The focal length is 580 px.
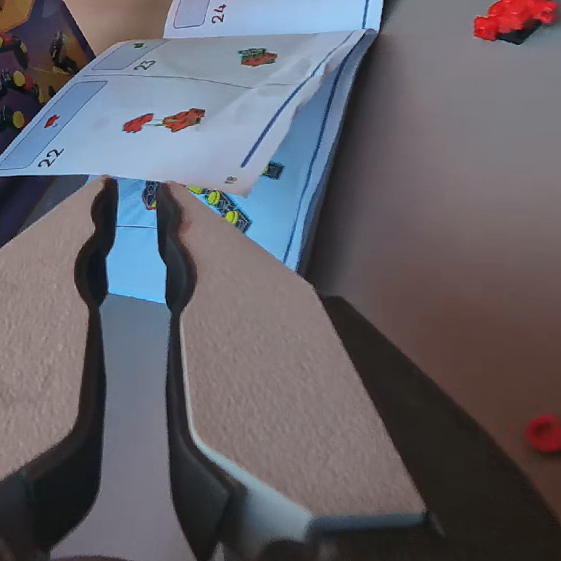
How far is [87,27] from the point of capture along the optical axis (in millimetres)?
310

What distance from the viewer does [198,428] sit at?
0.074 metres

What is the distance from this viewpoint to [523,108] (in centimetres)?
21.2

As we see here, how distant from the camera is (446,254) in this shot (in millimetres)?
191

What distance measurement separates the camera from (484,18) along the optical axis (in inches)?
8.93

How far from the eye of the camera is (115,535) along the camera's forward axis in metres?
0.166

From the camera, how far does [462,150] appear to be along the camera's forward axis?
0.209 meters

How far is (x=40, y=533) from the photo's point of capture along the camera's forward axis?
0.227 feet
